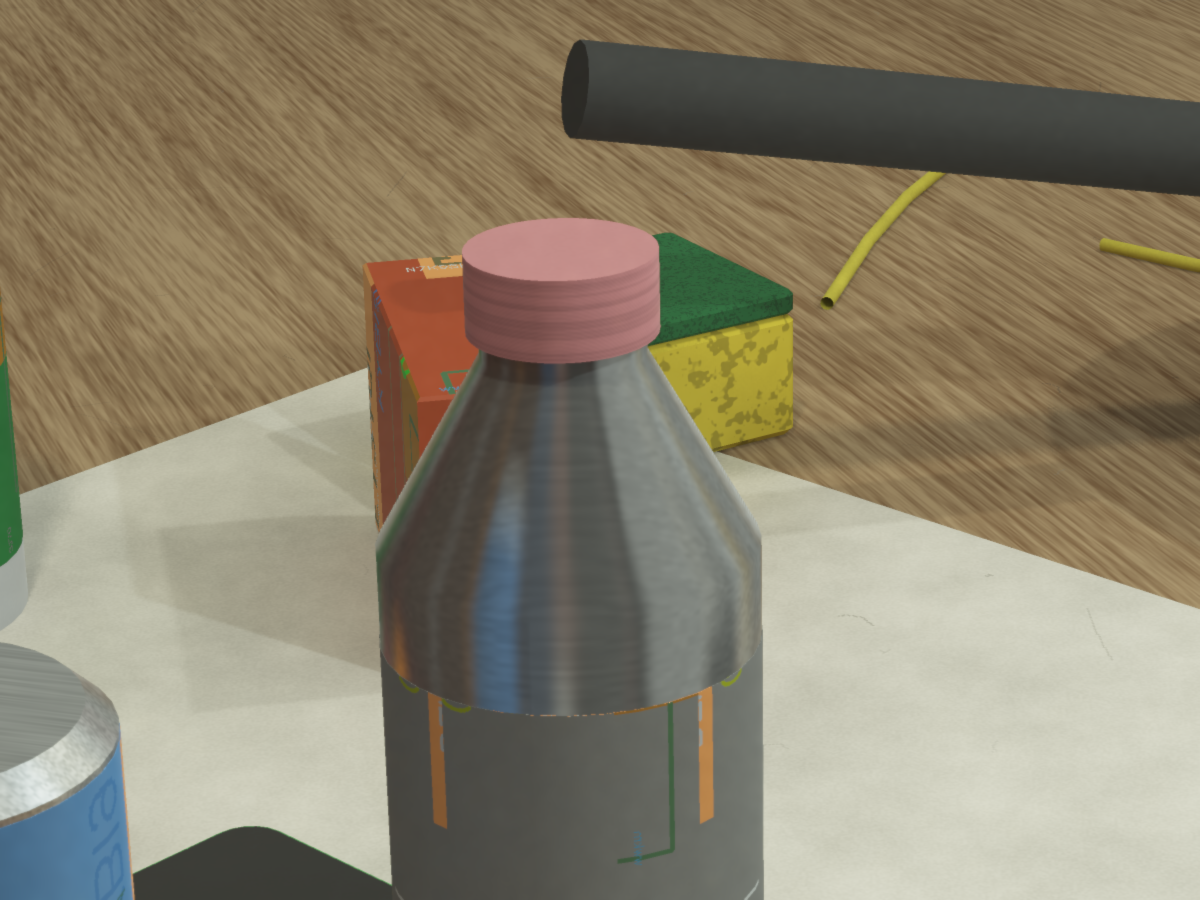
The additional distance from the camera to point x=230, y=894, beyond point x=626, y=614, is 5.2 in.
Relative to the camera, the bottle at x=570, y=604 sits at a depth of 20.1 in.
Judging by eye, point x=518, y=224 is 20.9 in from the camera.
The distance from the camera to point x=941, y=219 is 40.7 in.
The segment joining point x=515, y=670 and the bottle at x=570, y=604 has a length of 0.5 in.
The segment joining point x=518, y=224 and point x=626, y=614 has a length of 2.6 in.
The estimated depth of point x=517, y=381 from the camera is 20.3 in.
